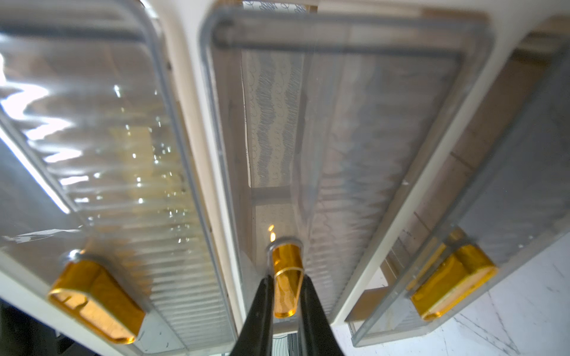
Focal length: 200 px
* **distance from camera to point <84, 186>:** 6.3 cm
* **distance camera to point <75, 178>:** 6.1 cm
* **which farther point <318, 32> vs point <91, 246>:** point <91, 246>
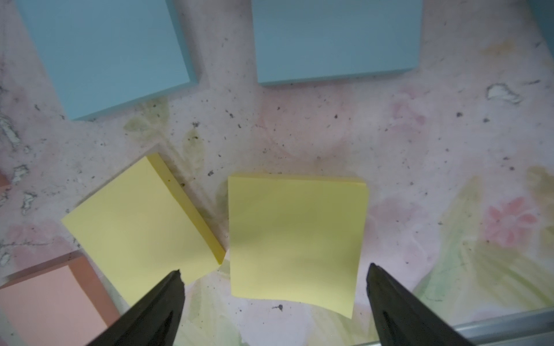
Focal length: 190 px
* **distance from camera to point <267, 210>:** 11.3 cm
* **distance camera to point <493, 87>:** 10.0 cm
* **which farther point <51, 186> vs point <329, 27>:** point <51, 186>
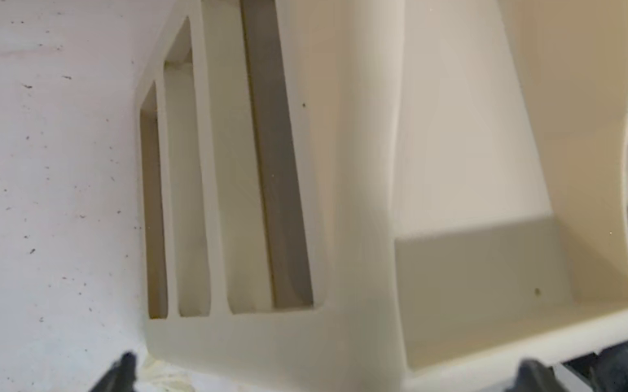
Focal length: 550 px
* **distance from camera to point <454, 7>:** 20.4 cm
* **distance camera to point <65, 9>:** 34.8 cm
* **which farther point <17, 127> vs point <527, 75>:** point <17, 127>
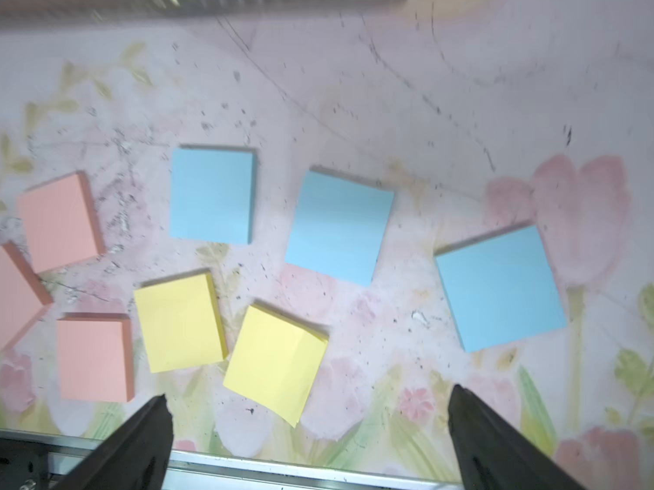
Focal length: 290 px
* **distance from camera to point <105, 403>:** 28.9 cm
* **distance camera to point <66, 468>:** 29.8 cm
